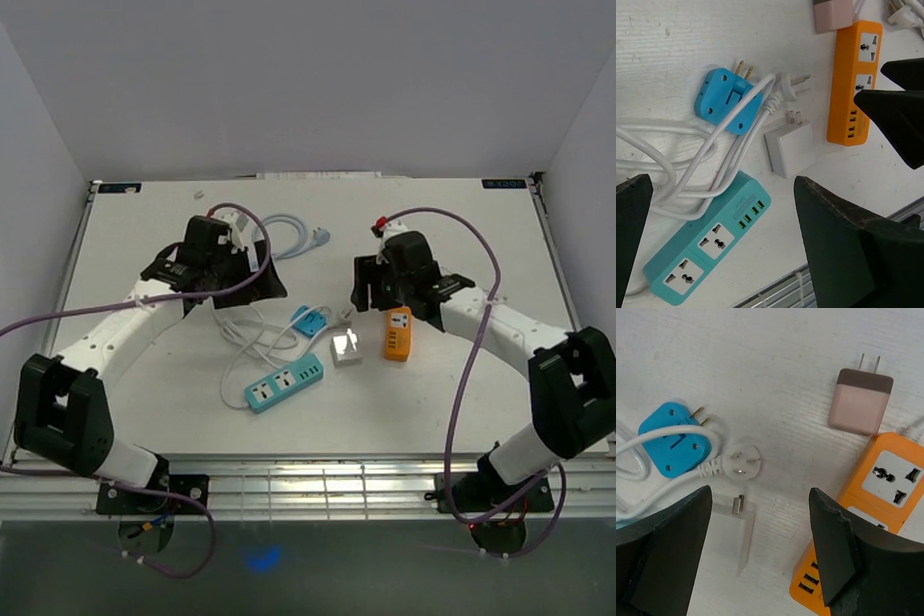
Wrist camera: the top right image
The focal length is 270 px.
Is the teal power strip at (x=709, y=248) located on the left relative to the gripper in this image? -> Yes.
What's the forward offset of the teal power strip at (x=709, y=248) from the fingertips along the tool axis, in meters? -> Approximately 0.021 m.
